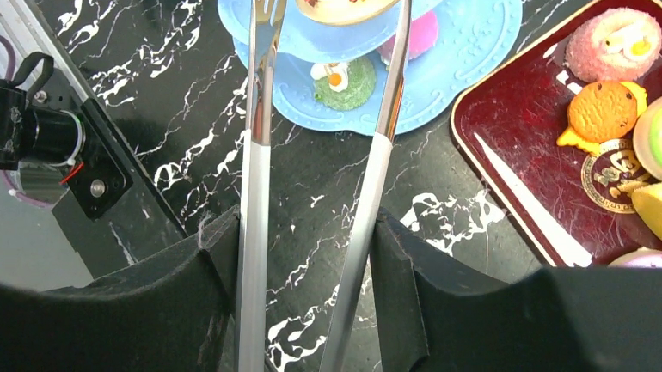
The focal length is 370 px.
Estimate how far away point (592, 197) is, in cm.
28.0
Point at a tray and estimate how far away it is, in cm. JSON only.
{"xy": [583, 228], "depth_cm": 28.0}
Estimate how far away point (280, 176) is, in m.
0.361
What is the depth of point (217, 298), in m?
0.110
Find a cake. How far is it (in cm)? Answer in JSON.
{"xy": [606, 107], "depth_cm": 26.0}
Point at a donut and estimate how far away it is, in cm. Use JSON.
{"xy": [614, 45], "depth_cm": 25.3}
